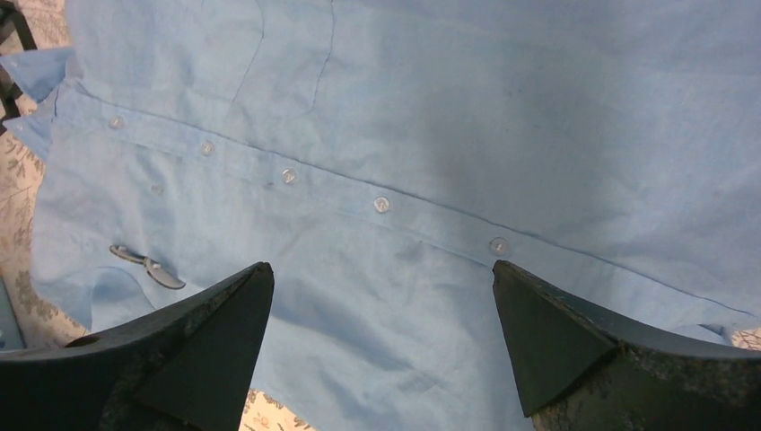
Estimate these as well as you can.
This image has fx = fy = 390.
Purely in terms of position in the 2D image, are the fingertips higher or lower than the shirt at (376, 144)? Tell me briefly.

The fingertips are lower in the 2D image.

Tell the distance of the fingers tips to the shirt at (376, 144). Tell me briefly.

The shirt at (376, 144) is located 0.163 m from the end effector's fingertips.

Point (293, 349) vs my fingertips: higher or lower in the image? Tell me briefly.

In the image, point (293, 349) appears lower than the fingertips.

